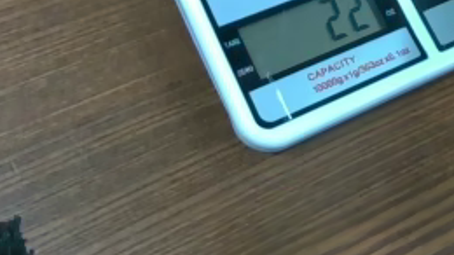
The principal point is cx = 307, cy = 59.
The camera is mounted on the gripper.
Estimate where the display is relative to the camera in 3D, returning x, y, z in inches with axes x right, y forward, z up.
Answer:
[0.3, 8.0, 0.5]
